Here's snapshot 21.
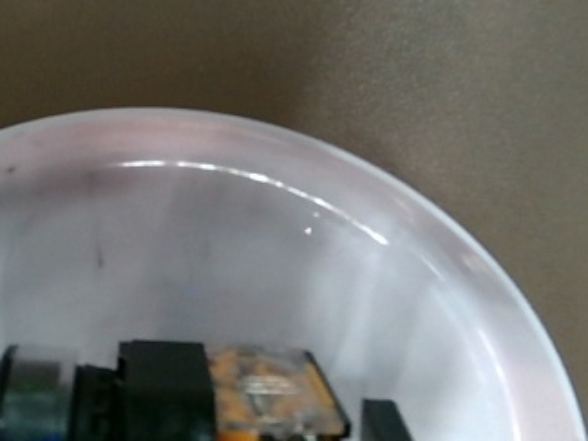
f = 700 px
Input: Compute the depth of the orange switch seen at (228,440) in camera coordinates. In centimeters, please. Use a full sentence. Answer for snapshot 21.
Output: The distance between the lens and the orange switch seen at (228,440) is 13.1 cm.
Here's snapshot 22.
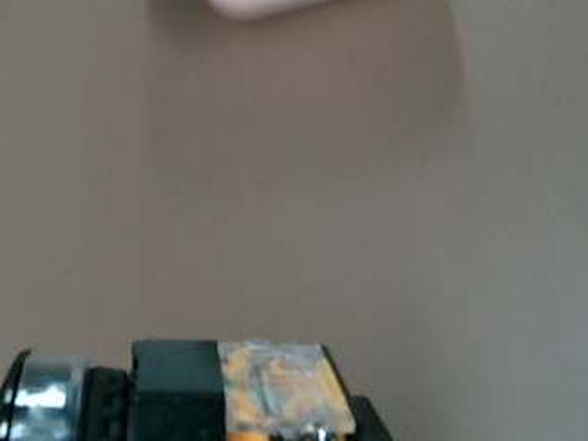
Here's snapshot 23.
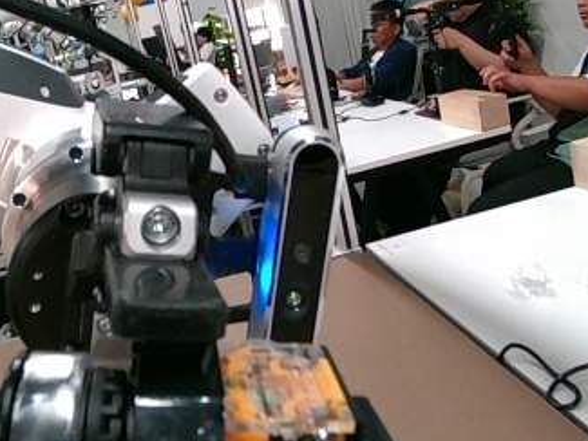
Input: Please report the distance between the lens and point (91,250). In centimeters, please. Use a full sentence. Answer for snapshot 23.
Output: Point (91,250) appears at a camera distance of 18.2 cm.
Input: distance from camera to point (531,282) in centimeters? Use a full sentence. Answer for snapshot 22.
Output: From where the picture was taken, point (531,282) is about 47.2 cm away.
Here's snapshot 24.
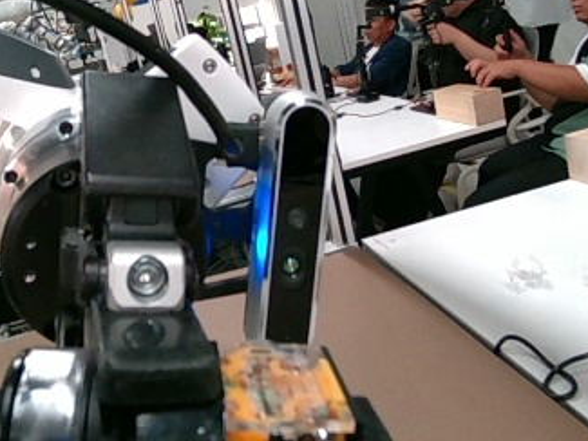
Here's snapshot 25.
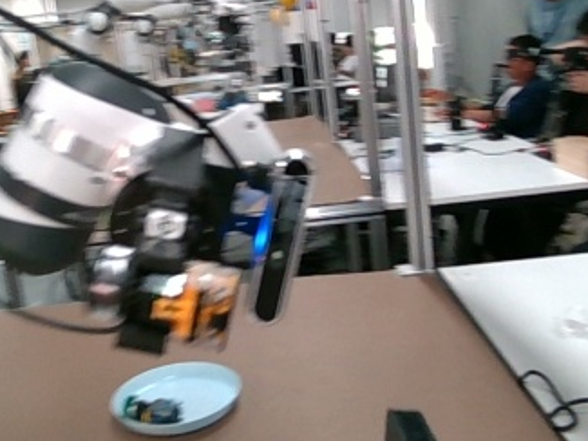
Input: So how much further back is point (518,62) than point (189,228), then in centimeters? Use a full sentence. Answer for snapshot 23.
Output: How much farther point (518,62) is than point (189,228) from the camera: 224.5 cm.
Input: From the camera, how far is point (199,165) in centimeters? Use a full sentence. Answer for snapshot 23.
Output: The camera is separated from point (199,165) by 17.8 cm.
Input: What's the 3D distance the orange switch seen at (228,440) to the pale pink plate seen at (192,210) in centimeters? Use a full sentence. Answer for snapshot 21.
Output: The real-world distance between the orange switch seen at (228,440) and the pale pink plate seen at (192,210) is approximately 4.9 cm.
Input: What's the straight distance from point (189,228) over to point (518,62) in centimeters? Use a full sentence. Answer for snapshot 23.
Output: The 3D distance between point (189,228) and point (518,62) comes to 243.7 cm.
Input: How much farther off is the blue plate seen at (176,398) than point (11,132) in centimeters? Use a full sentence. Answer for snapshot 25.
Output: Subtracting the depth of point (11,132) from that of the blue plate seen at (176,398) gives 50.2 cm.
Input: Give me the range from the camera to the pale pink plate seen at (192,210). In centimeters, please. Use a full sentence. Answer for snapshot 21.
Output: Along the camera's viewing axis, the pale pink plate seen at (192,210) is 15.4 cm out.
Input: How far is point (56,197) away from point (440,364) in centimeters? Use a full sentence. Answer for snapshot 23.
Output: In the real scene, point (56,197) and point (440,364) are separated by 73.2 cm, point to point.
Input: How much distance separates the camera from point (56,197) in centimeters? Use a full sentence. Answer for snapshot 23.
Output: Point (56,197) sits 24.7 cm from the camera.
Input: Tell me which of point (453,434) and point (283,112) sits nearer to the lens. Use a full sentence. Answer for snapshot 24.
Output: Measured from the camera, the closer of point (453,434) and point (283,112) is point (283,112).
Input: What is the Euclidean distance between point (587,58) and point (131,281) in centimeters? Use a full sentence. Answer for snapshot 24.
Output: distance from point (587,58) to point (131,281) is roughly 215.3 cm
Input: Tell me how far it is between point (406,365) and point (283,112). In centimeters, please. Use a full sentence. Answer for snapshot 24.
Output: Point (406,365) and point (283,112) are 75.5 cm apart.
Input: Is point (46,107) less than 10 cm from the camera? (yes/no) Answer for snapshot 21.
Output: No.
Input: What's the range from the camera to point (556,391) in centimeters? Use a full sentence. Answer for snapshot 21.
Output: Seen from the camera, point (556,391) lies at a depth of 15.9 cm.
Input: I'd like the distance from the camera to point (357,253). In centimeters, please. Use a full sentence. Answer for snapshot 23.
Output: The estimated depth of point (357,253) from the camera is 131.7 cm.
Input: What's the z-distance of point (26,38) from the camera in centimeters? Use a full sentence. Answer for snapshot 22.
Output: Along the camera's viewing axis, point (26,38) is 65.0 cm out.
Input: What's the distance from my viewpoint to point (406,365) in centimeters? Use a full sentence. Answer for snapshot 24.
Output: From the lens, point (406,365) is about 90.3 cm away.
